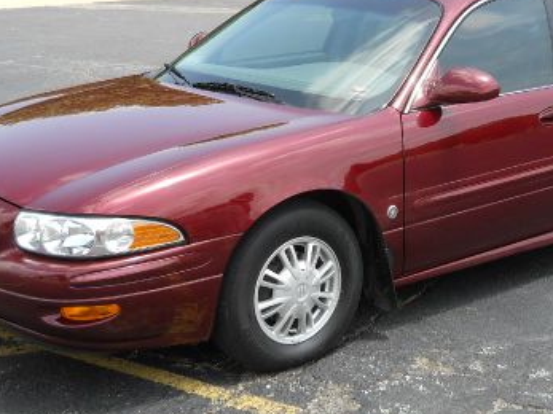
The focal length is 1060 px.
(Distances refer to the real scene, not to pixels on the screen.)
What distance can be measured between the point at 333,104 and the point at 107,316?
54.4 inches

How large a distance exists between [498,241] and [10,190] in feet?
7.20

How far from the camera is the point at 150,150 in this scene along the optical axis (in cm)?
400

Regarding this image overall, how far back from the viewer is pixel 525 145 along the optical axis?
4.78m

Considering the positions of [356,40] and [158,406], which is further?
[356,40]

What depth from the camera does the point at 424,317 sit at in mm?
4764

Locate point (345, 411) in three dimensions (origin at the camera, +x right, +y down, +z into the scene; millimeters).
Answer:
(248, 738, 3821)

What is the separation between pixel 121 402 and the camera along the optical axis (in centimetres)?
396

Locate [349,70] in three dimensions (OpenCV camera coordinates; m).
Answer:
(0.32, -0.60, 4.64)

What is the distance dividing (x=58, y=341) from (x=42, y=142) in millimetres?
865

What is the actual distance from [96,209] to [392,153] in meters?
1.28

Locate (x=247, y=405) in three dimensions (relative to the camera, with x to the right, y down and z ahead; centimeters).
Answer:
(-10, 72, 389)

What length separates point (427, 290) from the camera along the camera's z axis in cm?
513

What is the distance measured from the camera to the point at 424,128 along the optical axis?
443cm

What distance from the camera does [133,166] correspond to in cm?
388

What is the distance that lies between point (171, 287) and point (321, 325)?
2.44ft

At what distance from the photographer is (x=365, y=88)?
4.50 m

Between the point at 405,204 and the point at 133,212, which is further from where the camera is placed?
the point at 405,204

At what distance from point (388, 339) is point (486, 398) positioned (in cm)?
69

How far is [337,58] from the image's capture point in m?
4.77
